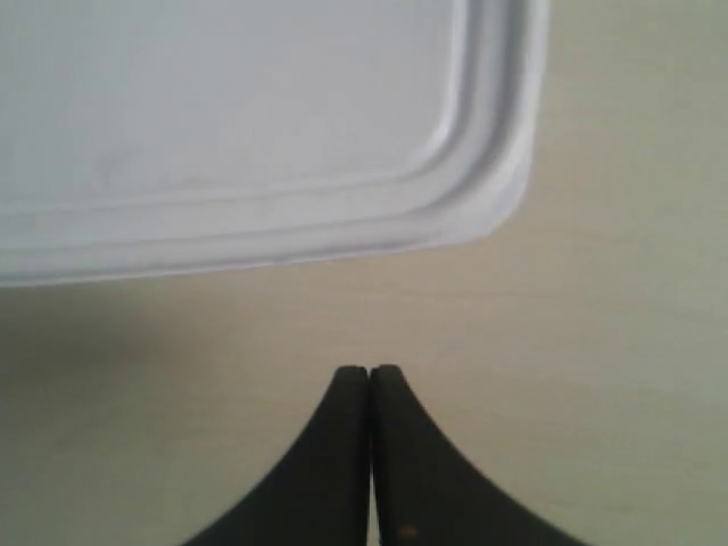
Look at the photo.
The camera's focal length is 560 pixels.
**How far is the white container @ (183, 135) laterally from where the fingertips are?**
56 millimeters to the left

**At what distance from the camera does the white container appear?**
173 millimeters

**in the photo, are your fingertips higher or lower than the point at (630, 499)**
higher

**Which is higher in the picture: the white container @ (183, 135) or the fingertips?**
the white container @ (183, 135)

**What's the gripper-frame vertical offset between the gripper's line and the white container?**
46 millimeters up

